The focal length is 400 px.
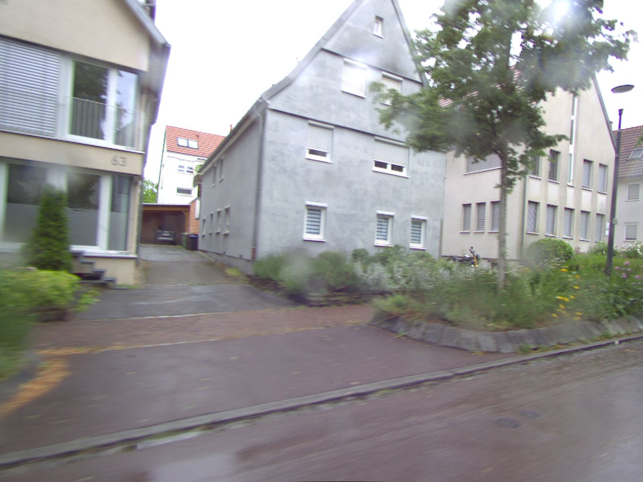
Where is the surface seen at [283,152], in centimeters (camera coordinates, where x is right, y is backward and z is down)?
(-123, -1296, -277)

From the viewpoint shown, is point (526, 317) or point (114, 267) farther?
point (114, 267)

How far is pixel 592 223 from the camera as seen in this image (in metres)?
22.3

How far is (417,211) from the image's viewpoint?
15621 millimetres

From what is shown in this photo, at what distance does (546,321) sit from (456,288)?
1.48 m

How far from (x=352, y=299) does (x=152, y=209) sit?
1269 inches

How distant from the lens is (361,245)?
14426mm

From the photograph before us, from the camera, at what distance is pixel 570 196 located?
2093 cm

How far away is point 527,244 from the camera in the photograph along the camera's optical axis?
60.4 ft

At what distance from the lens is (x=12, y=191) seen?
13.5m

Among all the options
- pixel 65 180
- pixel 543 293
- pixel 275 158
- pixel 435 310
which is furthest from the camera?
pixel 275 158

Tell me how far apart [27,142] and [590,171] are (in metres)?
25.4

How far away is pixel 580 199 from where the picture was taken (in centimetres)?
2139

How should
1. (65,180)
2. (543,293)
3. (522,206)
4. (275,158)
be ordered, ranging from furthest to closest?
(522,206) → (275,158) → (65,180) → (543,293)

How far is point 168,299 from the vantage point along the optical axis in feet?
28.3

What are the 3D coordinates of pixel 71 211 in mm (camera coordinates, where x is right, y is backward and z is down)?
(-6422, -10564, -719)

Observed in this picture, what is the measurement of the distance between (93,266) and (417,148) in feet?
27.0

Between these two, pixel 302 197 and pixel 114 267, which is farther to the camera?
pixel 302 197

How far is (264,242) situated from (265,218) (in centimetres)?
73

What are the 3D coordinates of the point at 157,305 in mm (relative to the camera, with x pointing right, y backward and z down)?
(-3235, -8007, 1218)

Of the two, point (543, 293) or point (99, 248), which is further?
point (99, 248)

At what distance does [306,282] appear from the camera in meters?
9.31

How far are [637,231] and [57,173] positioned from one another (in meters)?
32.0
